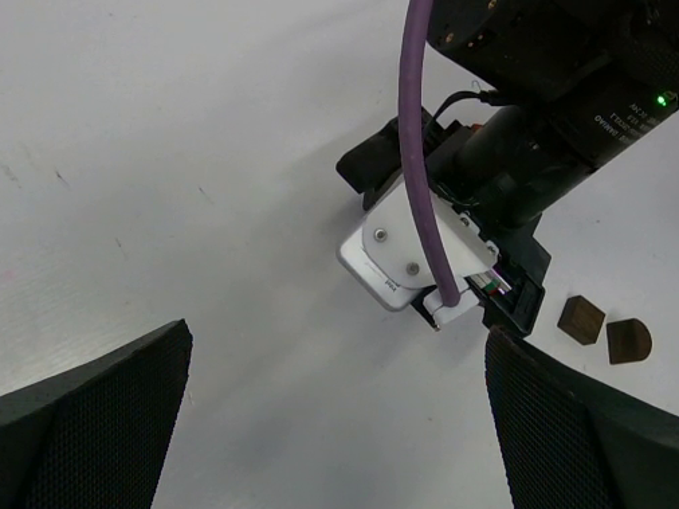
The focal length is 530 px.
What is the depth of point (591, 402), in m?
0.090
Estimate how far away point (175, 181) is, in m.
0.353
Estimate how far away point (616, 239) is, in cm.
48.0
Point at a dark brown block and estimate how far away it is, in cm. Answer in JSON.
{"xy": [581, 318], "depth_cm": 42.4}
